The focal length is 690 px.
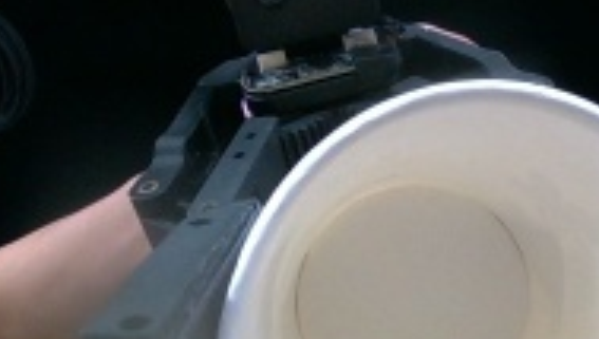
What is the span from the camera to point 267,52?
0.700ft

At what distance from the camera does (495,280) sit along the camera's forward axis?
134mm

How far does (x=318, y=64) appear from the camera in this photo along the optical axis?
8.24 inches

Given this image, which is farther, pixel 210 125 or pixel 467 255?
pixel 210 125

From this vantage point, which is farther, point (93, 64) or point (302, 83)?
point (93, 64)

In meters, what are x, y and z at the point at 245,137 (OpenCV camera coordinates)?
(-0.013, -0.008, 0.186)

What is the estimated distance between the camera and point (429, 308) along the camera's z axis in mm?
138

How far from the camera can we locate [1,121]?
1098 millimetres

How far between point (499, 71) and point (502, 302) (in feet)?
0.234

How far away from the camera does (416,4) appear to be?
3.258ft

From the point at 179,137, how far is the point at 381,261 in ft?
0.269

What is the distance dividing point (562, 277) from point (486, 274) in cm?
2.0

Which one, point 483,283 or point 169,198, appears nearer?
point 483,283

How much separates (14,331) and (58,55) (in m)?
0.739

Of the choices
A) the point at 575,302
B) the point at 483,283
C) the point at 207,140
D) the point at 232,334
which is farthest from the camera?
the point at 207,140

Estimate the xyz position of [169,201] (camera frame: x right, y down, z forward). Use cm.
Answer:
(-3.0, 0.8, 17.2)

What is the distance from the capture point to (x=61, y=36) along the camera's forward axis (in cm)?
107.6

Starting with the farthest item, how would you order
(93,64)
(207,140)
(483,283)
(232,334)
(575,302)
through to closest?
(93,64), (207,140), (483,283), (575,302), (232,334)

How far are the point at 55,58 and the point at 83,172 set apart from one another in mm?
176

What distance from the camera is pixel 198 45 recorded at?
1090 millimetres

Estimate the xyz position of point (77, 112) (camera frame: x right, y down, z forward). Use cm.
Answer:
(-32.4, -8.4, 111.1)

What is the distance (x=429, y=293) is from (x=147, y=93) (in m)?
1.008

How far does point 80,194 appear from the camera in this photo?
1.152 metres
